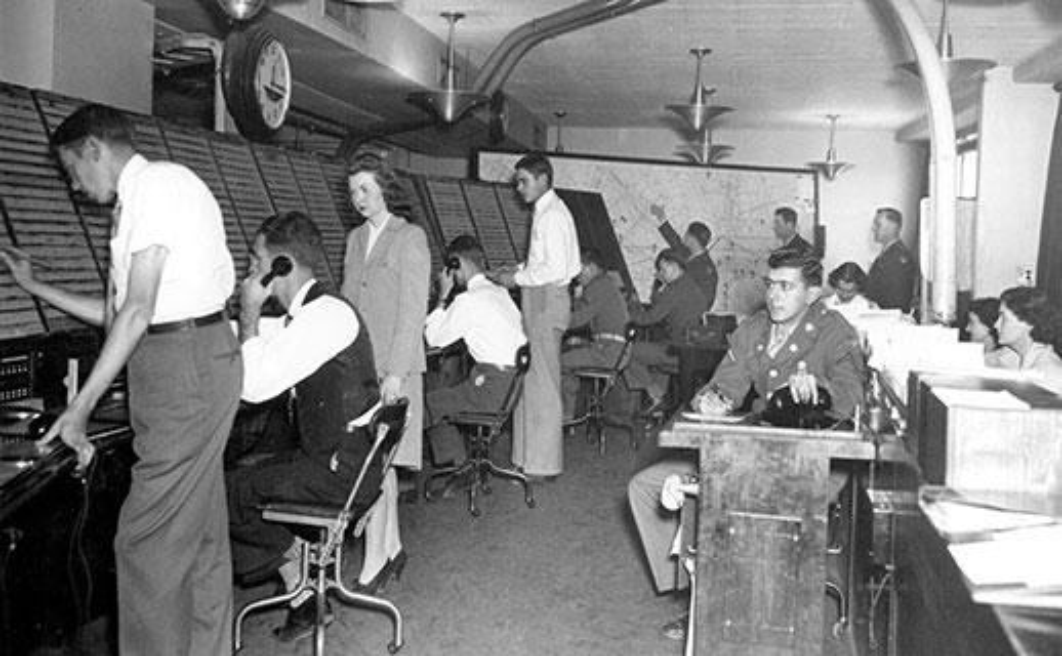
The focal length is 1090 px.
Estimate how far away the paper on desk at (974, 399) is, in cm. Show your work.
Opposite edges: (936, 397), (1023, 401)
Real span ≈ 17.6 cm
Span in pixels = √((1023 - 936)² + (401 - 397)²) = 87 px
Distance from the camera = focal length · real span / span in pixels = 1090 · 17.6 / 87 = 220.5 cm
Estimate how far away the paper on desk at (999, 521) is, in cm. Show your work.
Opposite edges: (919, 508), (1061, 522)
Real span ≈ 23.4 cm
Span in pixels = √((1061 - 919)² + (522 - 508)²) = 143 px
Distance from the camera = focal length · real span / span in pixels = 1090 · 23.4 / 143 = 178.4 cm
